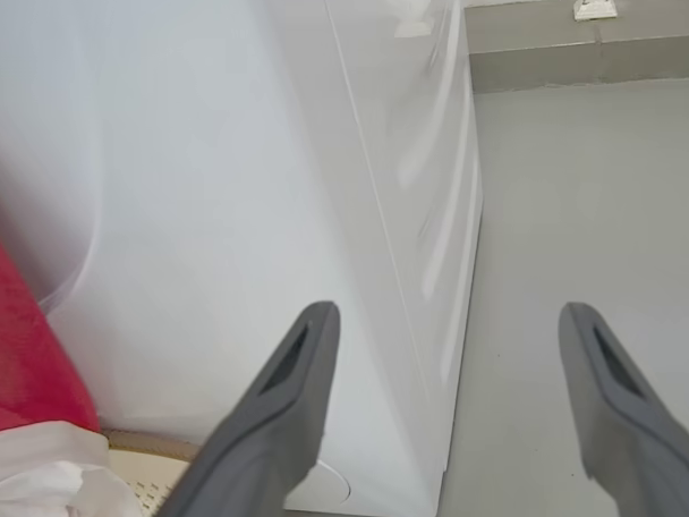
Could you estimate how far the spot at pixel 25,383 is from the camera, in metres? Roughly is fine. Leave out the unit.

0.32

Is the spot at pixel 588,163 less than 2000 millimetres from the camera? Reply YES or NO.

YES.

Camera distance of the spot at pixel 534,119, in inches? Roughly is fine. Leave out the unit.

32

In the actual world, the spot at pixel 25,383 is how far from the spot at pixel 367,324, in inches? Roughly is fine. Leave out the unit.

7

